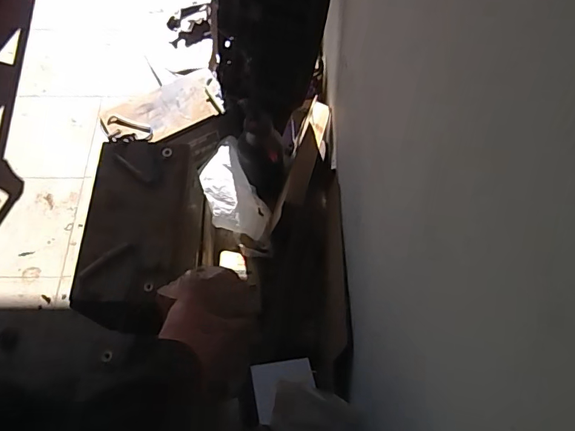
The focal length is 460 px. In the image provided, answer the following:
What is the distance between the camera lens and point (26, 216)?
127.0cm

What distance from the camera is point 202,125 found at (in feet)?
3.873

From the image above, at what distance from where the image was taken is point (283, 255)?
3.788 feet

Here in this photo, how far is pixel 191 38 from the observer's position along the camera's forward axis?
1.551 meters

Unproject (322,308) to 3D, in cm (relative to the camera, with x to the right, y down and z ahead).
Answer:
(8.1, 22.0, 107.5)

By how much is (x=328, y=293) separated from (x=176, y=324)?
0.641 metres

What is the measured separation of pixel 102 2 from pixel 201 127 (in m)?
0.851

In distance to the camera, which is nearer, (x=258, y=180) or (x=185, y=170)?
(x=185, y=170)

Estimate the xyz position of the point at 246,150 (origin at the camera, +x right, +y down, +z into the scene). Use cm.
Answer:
(-10.4, -16.3, 114.4)

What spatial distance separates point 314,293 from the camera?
1099 mm

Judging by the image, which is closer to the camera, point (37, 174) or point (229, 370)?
point (229, 370)

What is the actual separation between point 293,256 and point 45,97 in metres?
0.986

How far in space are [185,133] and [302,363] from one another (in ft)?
2.109

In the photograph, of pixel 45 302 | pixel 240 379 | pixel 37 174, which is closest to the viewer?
pixel 240 379

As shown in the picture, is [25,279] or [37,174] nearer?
[25,279]

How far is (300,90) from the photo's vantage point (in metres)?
1.133

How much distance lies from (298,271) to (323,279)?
68 mm

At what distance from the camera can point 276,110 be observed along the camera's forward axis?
1.188 metres

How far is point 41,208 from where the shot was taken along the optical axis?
4.209ft

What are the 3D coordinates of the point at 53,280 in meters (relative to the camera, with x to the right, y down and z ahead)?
(-0.613, 0.170, 1.191)

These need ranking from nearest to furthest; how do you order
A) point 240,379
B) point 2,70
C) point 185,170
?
1. point 185,170
2. point 240,379
3. point 2,70

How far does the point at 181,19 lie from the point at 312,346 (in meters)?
1.166

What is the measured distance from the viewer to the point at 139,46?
1564 millimetres
